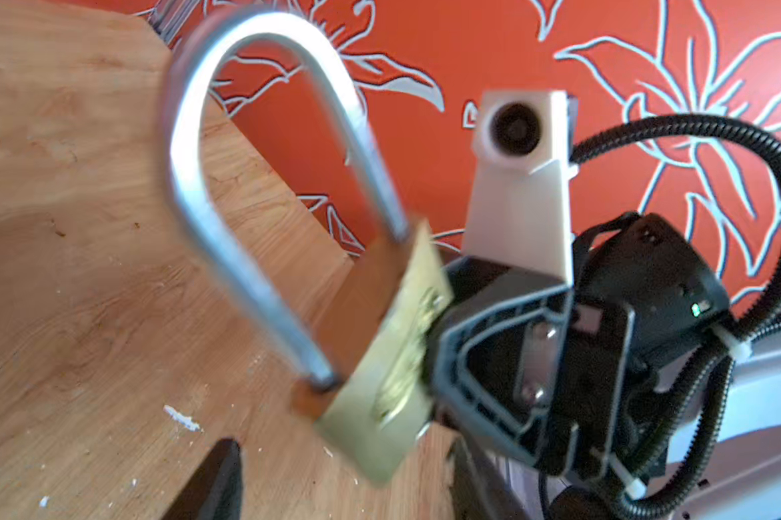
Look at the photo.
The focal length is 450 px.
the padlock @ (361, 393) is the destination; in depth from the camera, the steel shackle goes farther
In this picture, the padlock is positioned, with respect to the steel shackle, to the right.
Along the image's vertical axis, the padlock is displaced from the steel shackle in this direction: down.
